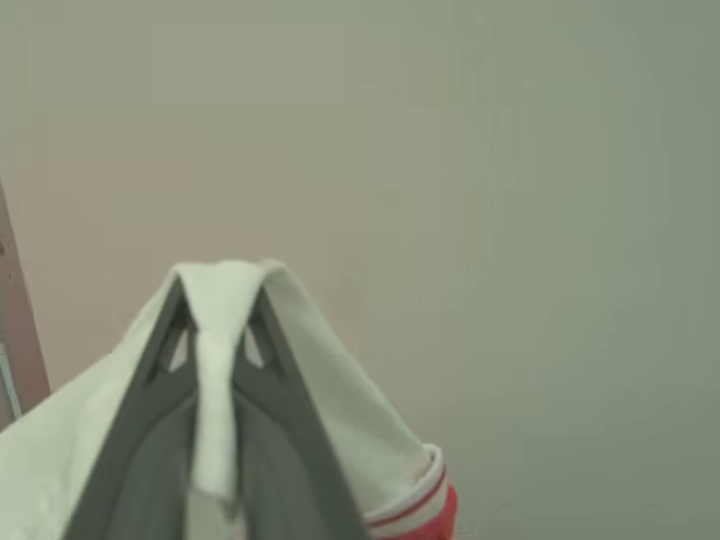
From point (664, 133), how far is point (512, 176) (mm)?
Answer: roughly 77 mm
Quick one: depth of point (475, 309) (mm)?
Answer: Close to 411 mm.
Point (309, 172) is how far from the camera (mm)?
Answer: It's about 367 mm away.
distance from point (187, 85) to point (256, 80) (mm)?
Answer: It comes to 39 mm.
